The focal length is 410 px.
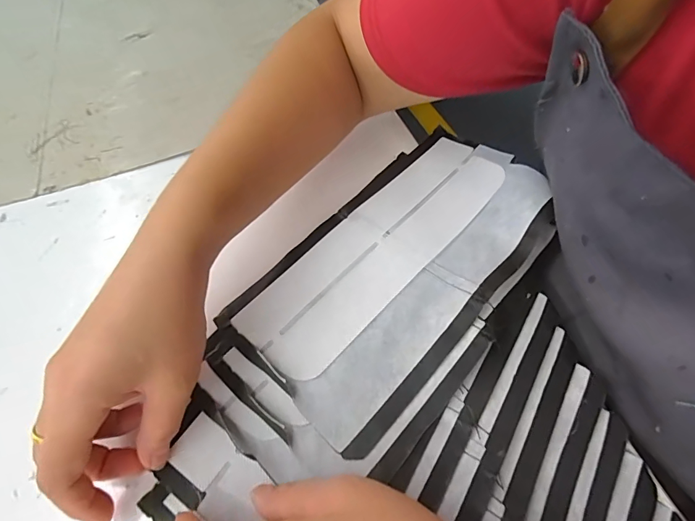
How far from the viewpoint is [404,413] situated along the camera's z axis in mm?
215

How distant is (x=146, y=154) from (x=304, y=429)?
0.278 meters

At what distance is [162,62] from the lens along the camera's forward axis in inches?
17.33

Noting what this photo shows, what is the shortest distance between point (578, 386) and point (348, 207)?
0.184 metres

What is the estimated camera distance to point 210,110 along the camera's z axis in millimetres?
396

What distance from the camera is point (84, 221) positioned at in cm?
32.0

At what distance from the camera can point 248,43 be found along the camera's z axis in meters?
0.450

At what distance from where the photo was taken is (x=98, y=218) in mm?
321

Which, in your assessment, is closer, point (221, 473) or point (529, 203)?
point (221, 473)

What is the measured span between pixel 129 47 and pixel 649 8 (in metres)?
0.498

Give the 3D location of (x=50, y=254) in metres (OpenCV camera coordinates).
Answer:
(-0.220, -0.004, 0.302)

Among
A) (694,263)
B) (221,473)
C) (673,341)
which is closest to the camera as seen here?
(694,263)

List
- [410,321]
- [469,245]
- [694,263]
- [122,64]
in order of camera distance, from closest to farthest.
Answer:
[694,263] → [410,321] → [469,245] → [122,64]

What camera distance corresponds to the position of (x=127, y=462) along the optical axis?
210 millimetres

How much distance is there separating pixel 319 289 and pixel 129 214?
17.5cm

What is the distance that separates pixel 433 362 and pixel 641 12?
0.597 feet

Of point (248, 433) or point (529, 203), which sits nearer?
point (248, 433)

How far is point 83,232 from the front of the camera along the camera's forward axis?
12.30 inches

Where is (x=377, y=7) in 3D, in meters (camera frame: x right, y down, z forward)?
(0.018, -0.152, 0.243)

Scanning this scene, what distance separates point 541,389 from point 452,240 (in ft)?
0.348

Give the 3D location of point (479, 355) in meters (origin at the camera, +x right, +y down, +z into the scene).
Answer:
(0.074, 0.053, 0.226)

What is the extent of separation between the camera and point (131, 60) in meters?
0.446

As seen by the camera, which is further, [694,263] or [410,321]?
[410,321]
